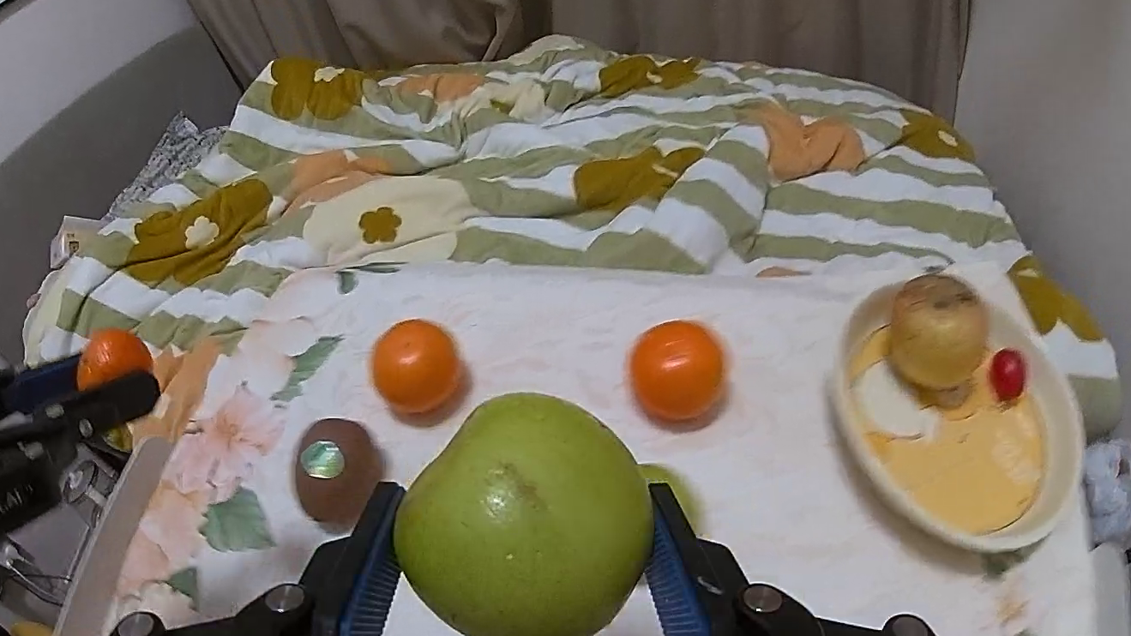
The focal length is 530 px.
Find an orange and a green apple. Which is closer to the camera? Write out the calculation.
Orange: pixel (677, 369), depth ~ 27.3 cm
Green apple: pixel (525, 531), depth ~ 8.5 cm
Depths: 8.5 < 27.3
Closer: green apple
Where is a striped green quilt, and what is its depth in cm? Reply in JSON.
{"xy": [568, 152], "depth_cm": 80.3}
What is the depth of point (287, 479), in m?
0.318
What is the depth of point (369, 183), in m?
0.819
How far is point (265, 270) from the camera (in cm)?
79.1
